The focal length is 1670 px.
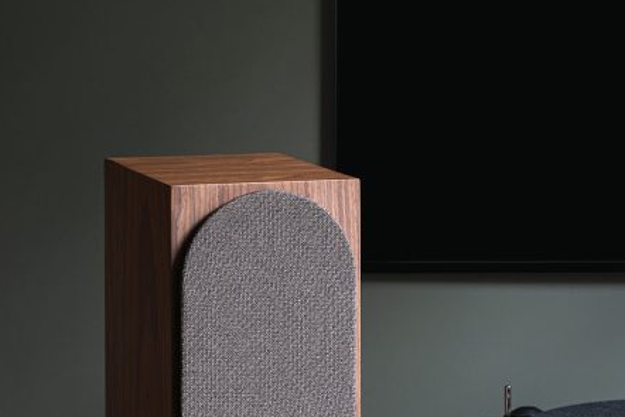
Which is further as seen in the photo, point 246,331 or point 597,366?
point 597,366

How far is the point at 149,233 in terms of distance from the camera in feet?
4.79

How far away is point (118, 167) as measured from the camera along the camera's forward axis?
1.56 m

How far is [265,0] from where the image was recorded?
2.37 meters

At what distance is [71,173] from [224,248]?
3.30 ft

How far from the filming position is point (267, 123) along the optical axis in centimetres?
238

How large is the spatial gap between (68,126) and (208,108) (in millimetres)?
200

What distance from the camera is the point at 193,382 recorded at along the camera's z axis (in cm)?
143

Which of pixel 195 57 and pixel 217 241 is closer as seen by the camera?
pixel 217 241

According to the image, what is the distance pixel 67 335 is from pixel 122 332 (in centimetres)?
88

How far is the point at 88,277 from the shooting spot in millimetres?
2407

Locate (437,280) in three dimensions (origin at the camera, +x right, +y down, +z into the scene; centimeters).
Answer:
(18, 10, 240)

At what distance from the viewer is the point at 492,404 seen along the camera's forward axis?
241cm

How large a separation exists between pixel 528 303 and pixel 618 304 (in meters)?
0.13

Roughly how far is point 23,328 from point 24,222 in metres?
0.15

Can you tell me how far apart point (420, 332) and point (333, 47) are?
43cm

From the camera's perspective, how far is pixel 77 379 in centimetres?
242

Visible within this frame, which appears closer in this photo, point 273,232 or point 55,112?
point 273,232

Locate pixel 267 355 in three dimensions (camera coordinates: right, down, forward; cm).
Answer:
(-4, 13, 145)

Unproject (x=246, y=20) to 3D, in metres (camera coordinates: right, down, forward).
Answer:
(-0.09, -0.27, 2.37)

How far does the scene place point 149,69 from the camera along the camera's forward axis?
2.38 meters
